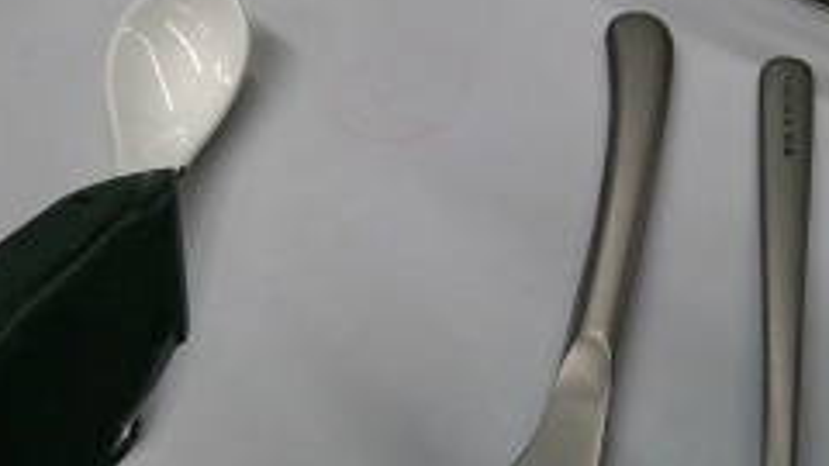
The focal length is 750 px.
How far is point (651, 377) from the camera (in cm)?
14.8
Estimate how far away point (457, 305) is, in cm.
16.4
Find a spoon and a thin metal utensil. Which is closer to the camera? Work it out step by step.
Spoon: pixel (177, 43), depth: about 21.7 cm
Thin metal utensil: pixel (785, 74), depth: about 19.5 cm
Comparison: 19.5 < 21.7
Answer: thin metal utensil
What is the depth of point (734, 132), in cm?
18.6
